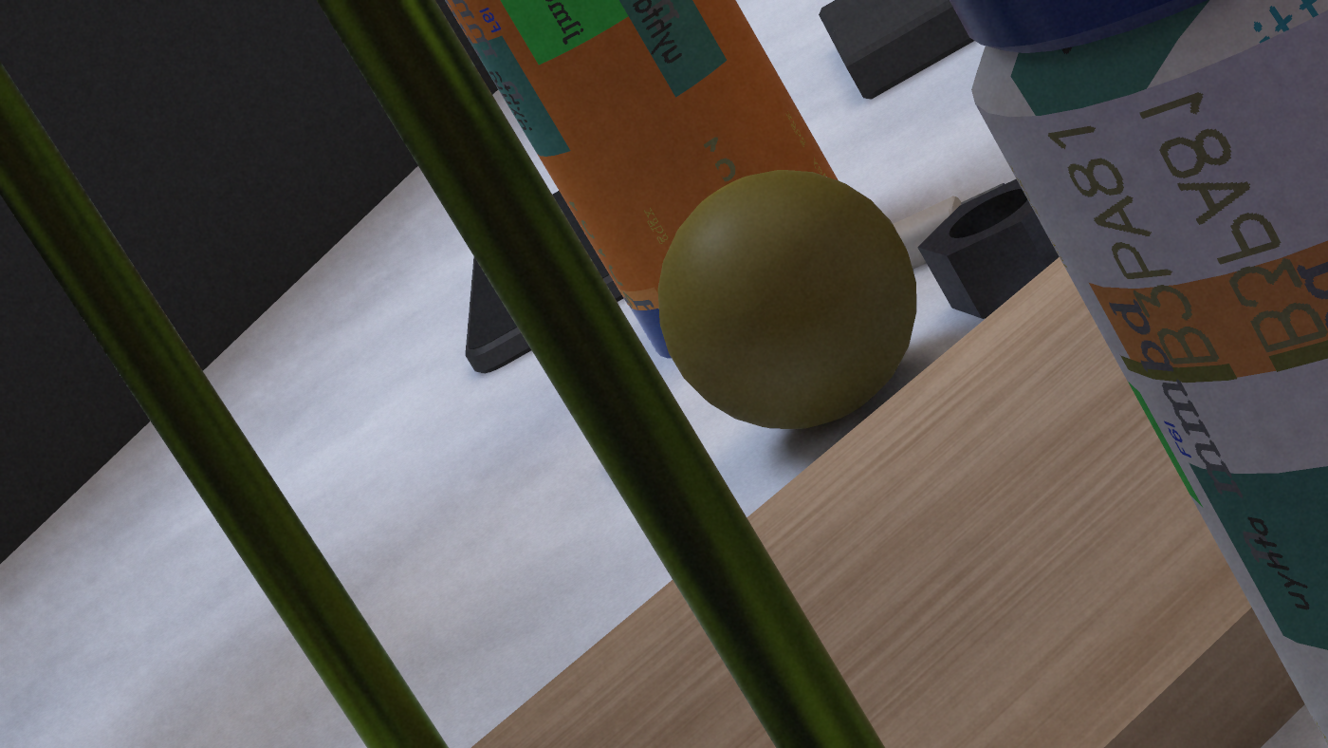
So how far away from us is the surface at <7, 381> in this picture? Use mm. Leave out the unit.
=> 975
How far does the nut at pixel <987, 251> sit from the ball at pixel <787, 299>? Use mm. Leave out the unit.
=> 57
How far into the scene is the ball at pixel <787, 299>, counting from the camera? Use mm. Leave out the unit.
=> 603
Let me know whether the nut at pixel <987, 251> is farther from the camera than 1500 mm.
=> no
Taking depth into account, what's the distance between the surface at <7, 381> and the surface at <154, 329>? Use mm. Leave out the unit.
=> 501
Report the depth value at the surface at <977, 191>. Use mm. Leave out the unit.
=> 733
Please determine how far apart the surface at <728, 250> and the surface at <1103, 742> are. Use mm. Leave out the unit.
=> 226
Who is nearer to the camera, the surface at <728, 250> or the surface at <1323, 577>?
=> surface at <1323, 577>
